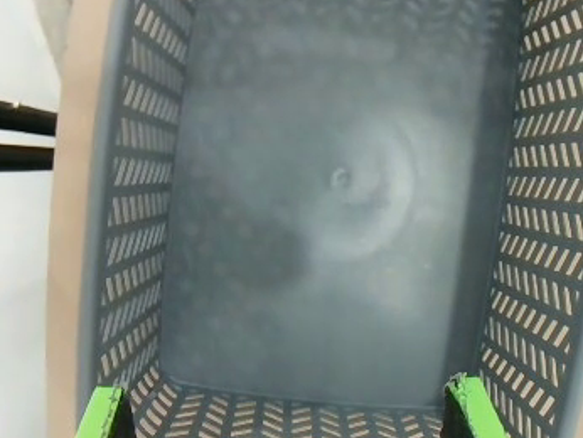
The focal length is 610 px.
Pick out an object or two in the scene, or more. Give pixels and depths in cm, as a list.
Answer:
- basket (147, 243): 32.5 cm

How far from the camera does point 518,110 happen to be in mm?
357

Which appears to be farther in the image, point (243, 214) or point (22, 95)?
point (22, 95)

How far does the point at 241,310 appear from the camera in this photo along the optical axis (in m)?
0.372

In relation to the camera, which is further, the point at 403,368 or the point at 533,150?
the point at 403,368

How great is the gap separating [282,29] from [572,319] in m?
0.231

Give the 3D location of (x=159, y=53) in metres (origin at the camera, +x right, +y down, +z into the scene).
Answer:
(-0.068, -0.084, 0.299)

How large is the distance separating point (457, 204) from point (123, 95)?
0.691 feet

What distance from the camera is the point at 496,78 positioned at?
358 mm

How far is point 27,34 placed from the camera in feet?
3.523

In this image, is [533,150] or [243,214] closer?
[533,150]

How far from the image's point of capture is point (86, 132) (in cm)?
36.6

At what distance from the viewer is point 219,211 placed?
0.366m

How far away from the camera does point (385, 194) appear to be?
1.198ft

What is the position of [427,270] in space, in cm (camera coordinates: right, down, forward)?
(8.3, 3.1, 36.9)

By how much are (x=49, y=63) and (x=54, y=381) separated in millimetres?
921

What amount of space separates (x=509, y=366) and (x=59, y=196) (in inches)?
11.39

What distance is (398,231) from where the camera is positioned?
1.204ft
